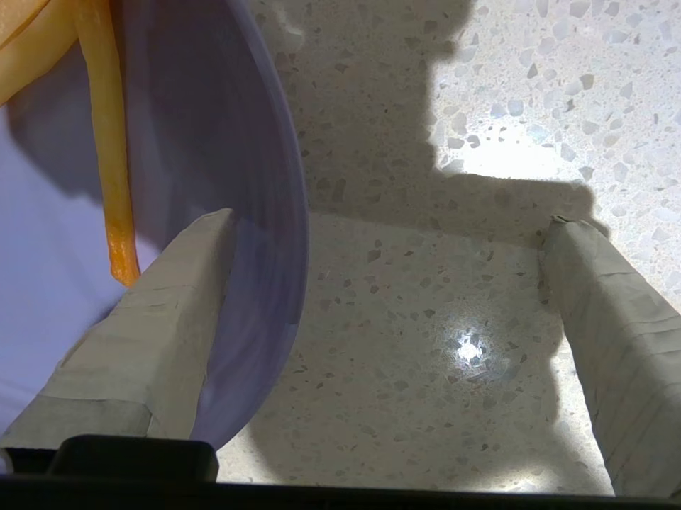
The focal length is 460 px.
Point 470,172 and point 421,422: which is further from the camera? point 421,422
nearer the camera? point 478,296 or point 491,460 point 478,296
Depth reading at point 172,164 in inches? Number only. 5.5
